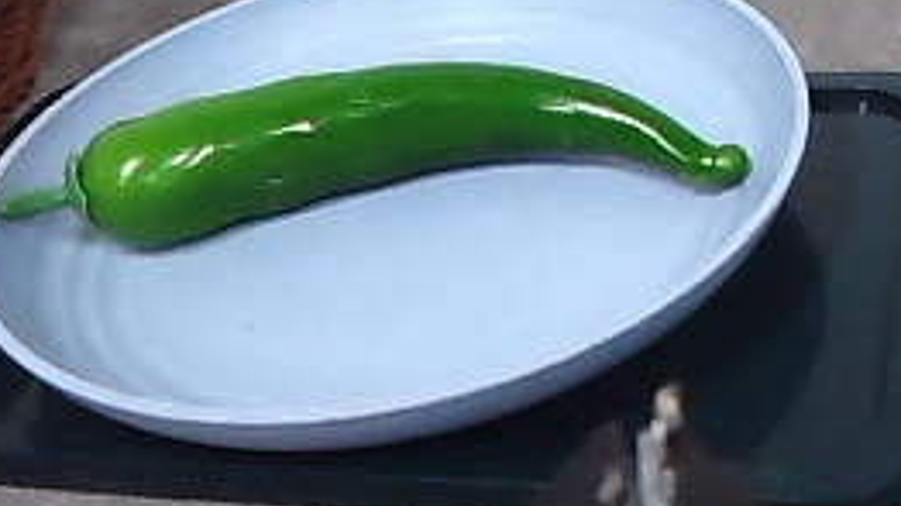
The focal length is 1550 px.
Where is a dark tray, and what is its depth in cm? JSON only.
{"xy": [823, 363], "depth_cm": 32.7}
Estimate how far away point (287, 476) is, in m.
0.31
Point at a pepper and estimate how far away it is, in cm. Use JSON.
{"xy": [173, 173], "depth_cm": 37.1}
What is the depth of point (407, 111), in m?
0.39
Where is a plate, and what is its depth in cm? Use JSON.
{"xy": [417, 308], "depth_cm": 35.5}
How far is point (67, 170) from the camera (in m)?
0.38
